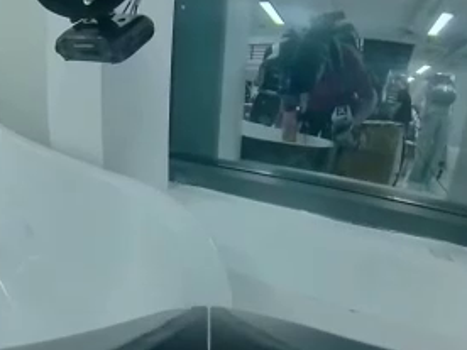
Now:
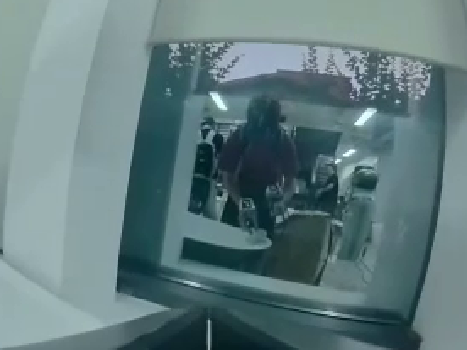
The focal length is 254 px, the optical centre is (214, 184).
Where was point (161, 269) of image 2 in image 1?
[218, 161]
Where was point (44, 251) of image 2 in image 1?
[86, 127]
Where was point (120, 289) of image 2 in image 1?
[174, 179]
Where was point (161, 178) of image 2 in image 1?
[211, 67]
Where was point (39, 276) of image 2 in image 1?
[83, 156]
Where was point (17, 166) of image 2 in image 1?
[54, 52]
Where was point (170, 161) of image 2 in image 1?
[219, 47]
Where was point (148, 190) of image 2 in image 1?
[198, 82]
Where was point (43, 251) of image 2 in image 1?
[84, 127]
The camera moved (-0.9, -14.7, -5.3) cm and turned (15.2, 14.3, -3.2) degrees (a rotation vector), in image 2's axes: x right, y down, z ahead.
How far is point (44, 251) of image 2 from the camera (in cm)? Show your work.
Same point in image 1: (86, 127)
Lens distortion: too large to triangulate
Depth ≈ 44.7 cm
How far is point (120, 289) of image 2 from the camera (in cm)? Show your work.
Same point in image 1: (174, 179)
Lens distortion: too large to triangulate
Depth ≈ 69.4 cm
